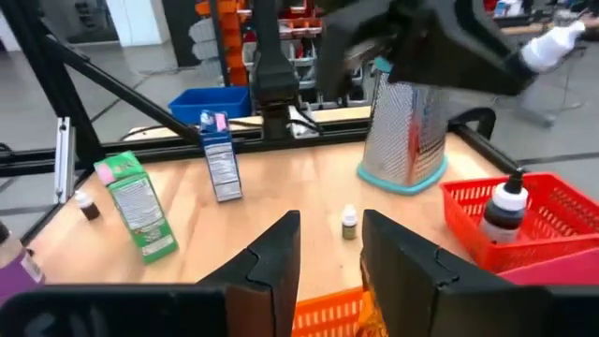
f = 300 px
Suppose a depth sensor's output is colored so far things are bright and near things are dark. Which of the white cap near 547,47 or the dark bottle near 504,214 shows up darker?
the white cap
If the dark bottle near 504,214 and the white cap near 547,47 were lined up directly in front of the lens without changing how far each is from it, which would stay fully visible, the white cap near 547,47 or the dark bottle near 504,214?
the white cap
